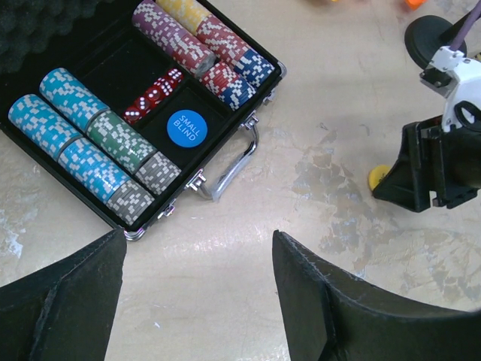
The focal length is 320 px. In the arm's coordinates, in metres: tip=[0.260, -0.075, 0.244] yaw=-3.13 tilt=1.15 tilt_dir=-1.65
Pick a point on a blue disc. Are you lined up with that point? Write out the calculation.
Blue disc: at (186, 128)
Spot straight below the gripper: (168, 264)
Gap right in the picture ≈ 0.014 m
Gap up in the picture ≈ 0.162 m
Picture right, in the arm's axes = (cos(yaw), sin(yaw)) = (cos(-3.13), sin(-3.13)) = (-1.000, -0.012)
Picture up, in the arm's axes = (-sin(yaw), cos(yaw)) = (0.012, -1.000)
Move = gap right · picture right + gap up · picture up = 0.014 · (-1.000, -0.012) + 0.162 · (0.012, -1.000) = (-0.012, -0.162) m
New position = tip + move = (0.260, -0.075) + (-0.012, -0.162) = (0.248, -0.237) m
Length of the move = √((-0.012)² + (-0.162)²) = 0.162 m
Lined up (within 0.02 m)? 0.162 ≥ 0.02, so no
